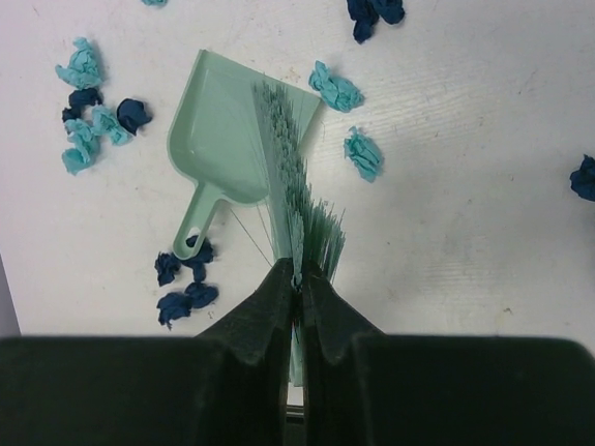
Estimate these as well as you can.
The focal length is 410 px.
1. is the green dustpan near x=225, y=135 more distant from the lens than the surface at x=512, y=215
yes
2. Is the surface at x=445, y=364 further away from the camera than the surface at x=412, y=22?
no
3. From the camera's point of view, is the surface at x=349, y=120 or the surface at x=573, y=103 farther away? Answer in a sentence.
The surface at x=349, y=120 is farther.
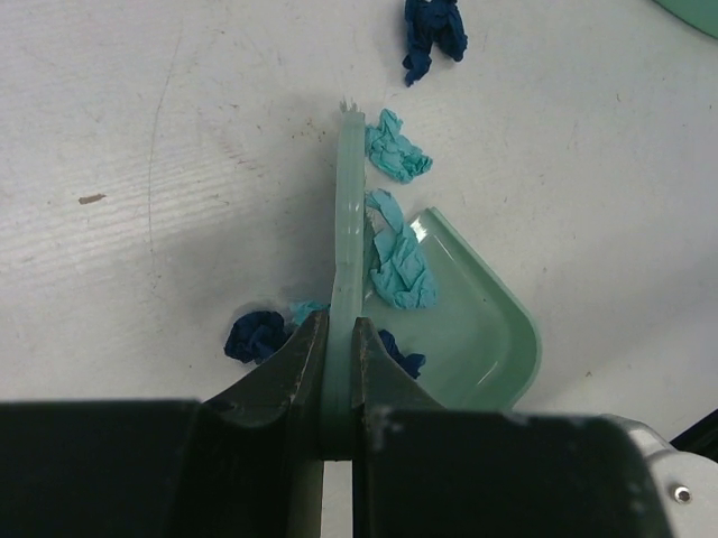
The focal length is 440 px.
4. is the green dustpan near x=477, y=325 more distant from the lens than the surface at x=697, y=222
no
5. Is the green hand brush near x=351, y=212 further away from the camera than the surface at x=153, y=352?
no
6. From the camera's point of view, is the surface at x=72, y=80 or the surface at x=394, y=513 farther away? Answer in a sentence.
The surface at x=72, y=80 is farther.
